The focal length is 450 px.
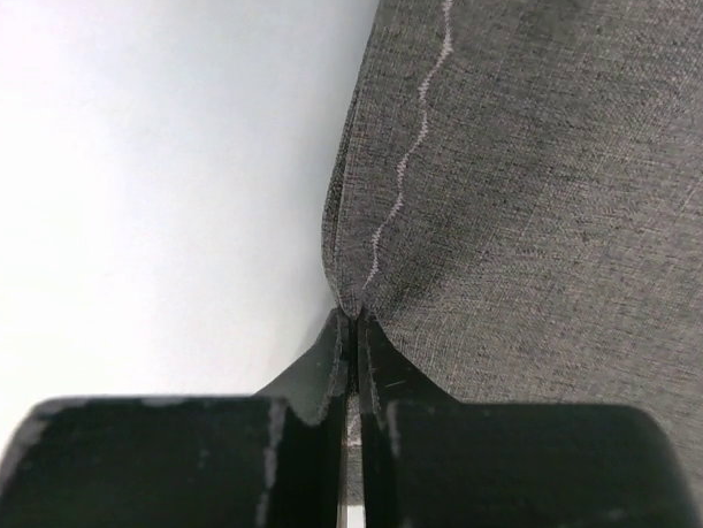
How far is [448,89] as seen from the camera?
5.23 inches

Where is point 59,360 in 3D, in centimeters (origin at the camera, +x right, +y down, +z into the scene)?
(-11.4, 3.8, 17.5)

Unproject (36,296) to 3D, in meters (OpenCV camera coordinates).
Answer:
(-0.118, 0.012, 0.168)

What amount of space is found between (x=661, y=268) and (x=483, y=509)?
0.14m

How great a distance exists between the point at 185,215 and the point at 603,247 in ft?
0.45

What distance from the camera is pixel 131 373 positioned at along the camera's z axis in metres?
0.17

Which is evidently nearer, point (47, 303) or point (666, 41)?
point (666, 41)

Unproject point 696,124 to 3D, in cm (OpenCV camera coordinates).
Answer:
(9.9, -4.0, 12.7)

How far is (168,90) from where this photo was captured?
143mm

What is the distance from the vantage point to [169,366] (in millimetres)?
171

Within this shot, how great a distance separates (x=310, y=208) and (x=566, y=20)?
0.302 ft

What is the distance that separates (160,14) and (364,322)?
0.368ft

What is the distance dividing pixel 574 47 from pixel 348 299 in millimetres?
100

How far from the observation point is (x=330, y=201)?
144mm

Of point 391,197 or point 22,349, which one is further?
point 22,349

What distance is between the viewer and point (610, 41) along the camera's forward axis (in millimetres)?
124

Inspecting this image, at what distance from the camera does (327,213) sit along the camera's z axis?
0.475 ft

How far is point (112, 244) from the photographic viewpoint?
0.16m

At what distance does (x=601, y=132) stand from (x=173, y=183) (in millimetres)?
136

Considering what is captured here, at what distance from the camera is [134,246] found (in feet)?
0.52

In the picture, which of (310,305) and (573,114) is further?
(310,305)
